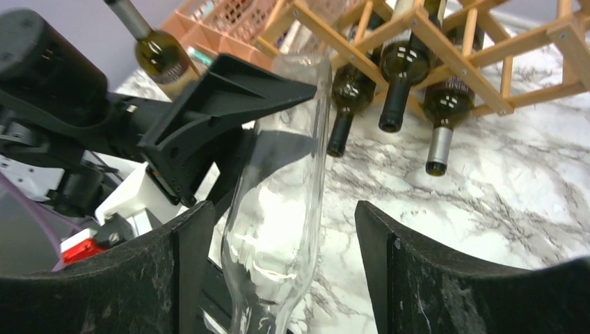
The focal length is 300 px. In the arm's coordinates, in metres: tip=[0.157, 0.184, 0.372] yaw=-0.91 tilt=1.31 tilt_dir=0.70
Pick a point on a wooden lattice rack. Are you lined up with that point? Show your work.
Wooden lattice rack: pixel (452, 60)
Spot straight below the gripper: (299, 226)
Error right in the picture ≈ 0.182 m
Error up in the picture ≈ 0.245 m
Picture right, in the arm's axes = (cos(yaw), sin(yaw)) = (cos(-0.91), sin(-0.91)) = (0.614, -0.790)
Picture up, in the arm's axes = (-sin(yaw), cos(yaw)) = (0.790, 0.614)
Move = error right × picture right + error up × picture up = 0.182 × (0.614, -0.790) + 0.245 × (0.790, 0.614) = (0.305, 0.007) m
New position = tip + move = (0.157, 0.184) + (0.305, 0.007) = (0.462, 0.191) m
Distance to move = √(0.305² + 0.007²) = 0.305 m
Lined up (within 0.02 m)? 0.305 ≥ 0.02, so no
